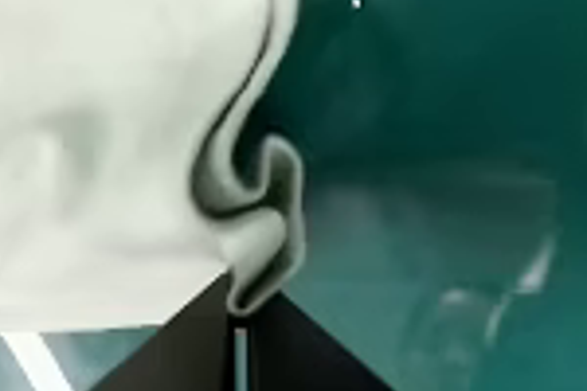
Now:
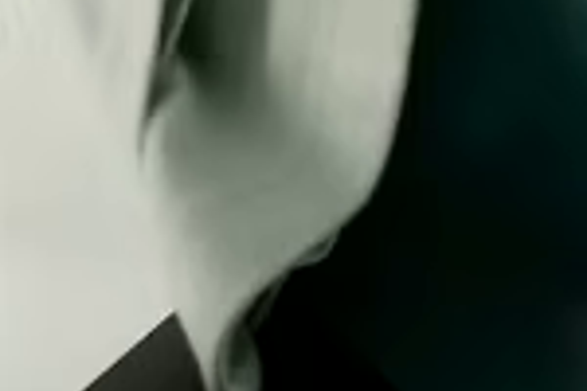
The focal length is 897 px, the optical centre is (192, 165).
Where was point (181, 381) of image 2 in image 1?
on the gripper
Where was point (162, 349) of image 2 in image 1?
on the gripper
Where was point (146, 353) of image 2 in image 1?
on the gripper
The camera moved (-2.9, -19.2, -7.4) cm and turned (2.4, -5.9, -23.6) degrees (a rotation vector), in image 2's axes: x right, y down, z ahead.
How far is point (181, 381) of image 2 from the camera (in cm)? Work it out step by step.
In image 1: it moves with the camera, so can't triangulate
Depth ≈ 12.0 cm
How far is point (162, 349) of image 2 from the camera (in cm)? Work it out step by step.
In image 1: it moves with the camera, so can't triangulate
Depth ≈ 13.1 cm
